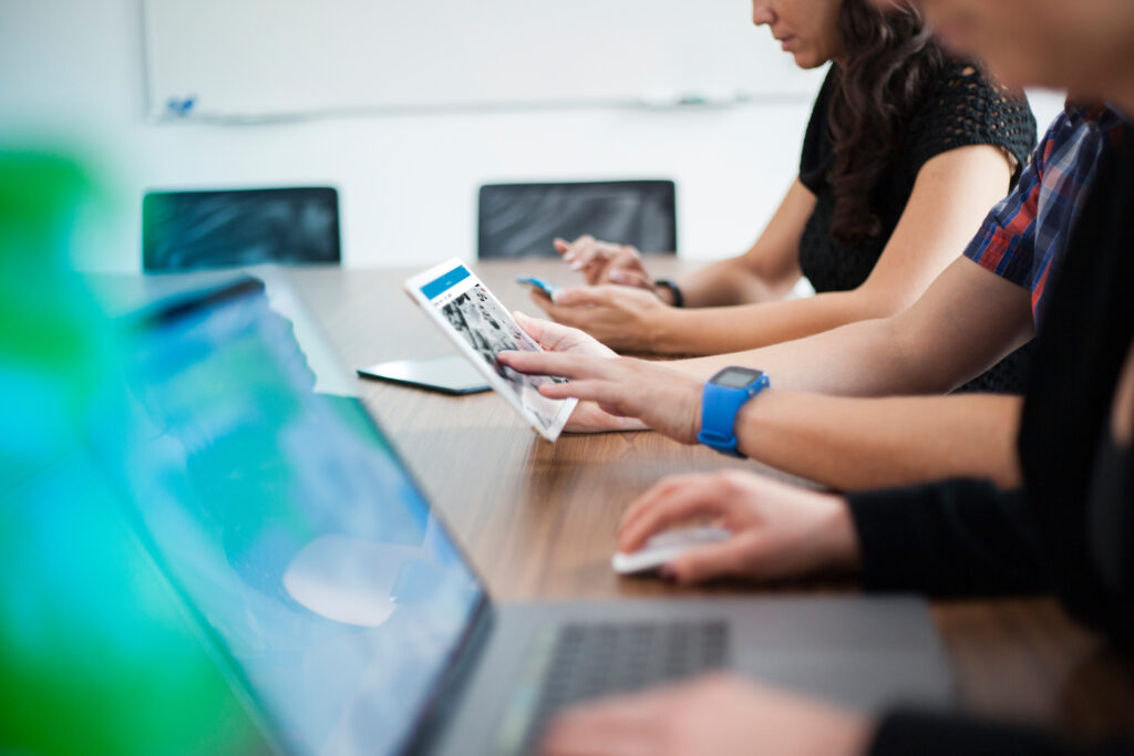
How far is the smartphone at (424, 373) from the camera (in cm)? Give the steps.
Edge pixels: (360, 378), (475, 368)
Actual span parallel to the image plane ≈ 14.3 cm
Apparent span = sqrt((475 - 360)^2 + (378 - 368)^2) = 115 px
Focal length ≈ 970 px
Distance = focal length * actual span / apparent span = 970 * 14.3 / 115 = 120.6 cm
